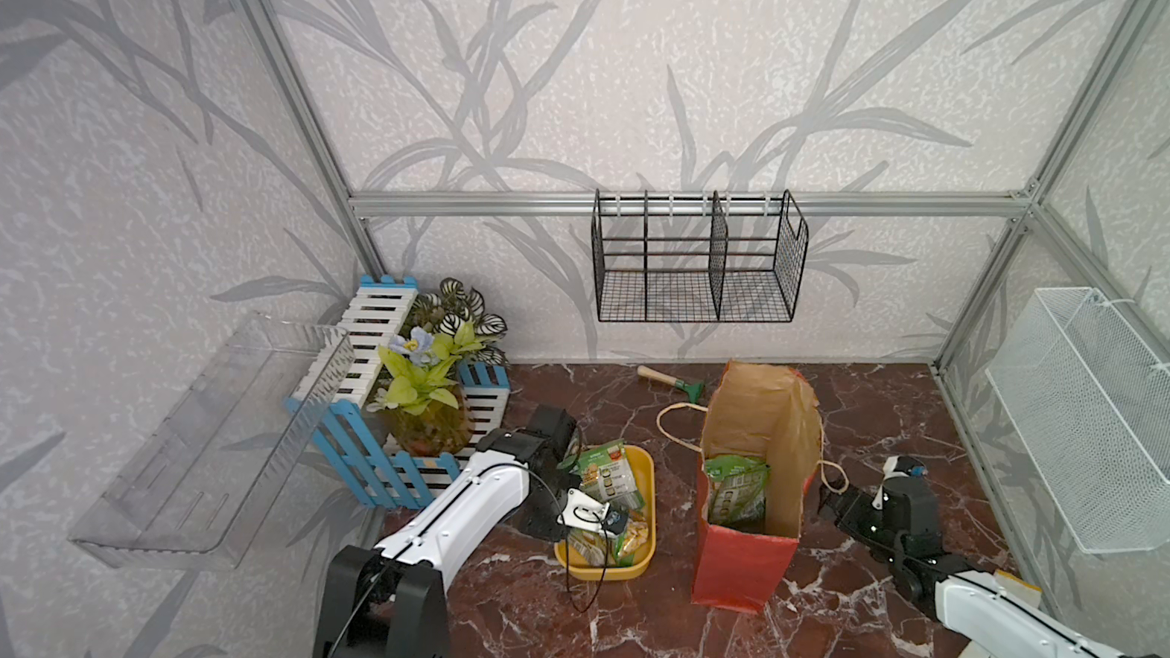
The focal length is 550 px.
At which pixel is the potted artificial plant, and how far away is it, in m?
(425, 392), 0.851 m
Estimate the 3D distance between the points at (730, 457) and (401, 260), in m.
0.745
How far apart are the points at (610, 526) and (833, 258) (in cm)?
68.8
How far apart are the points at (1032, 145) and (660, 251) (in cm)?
65.0
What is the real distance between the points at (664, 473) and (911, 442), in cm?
50.3
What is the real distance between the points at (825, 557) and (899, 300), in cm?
57.7
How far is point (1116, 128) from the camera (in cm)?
81.3
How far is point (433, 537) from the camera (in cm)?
49.2
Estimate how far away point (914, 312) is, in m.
1.185
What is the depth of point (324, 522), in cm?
92.6
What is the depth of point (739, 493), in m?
0.964
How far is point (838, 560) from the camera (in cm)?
94.1
